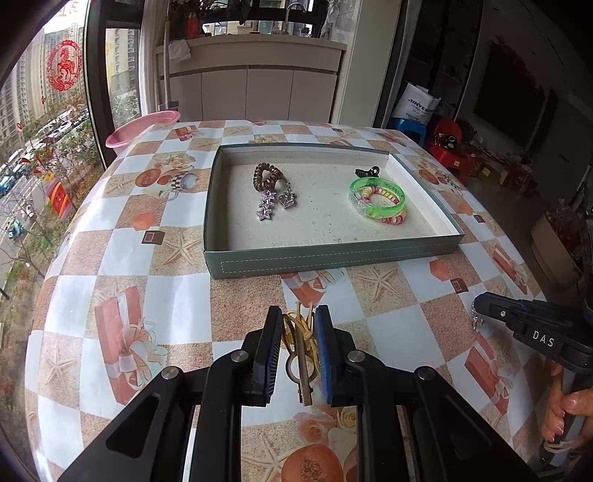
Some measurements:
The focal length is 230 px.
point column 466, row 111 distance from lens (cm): 166.5
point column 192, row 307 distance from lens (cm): 17.1
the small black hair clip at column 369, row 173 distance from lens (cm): 31.4
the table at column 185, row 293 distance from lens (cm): 17.9
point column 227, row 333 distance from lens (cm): 16.3
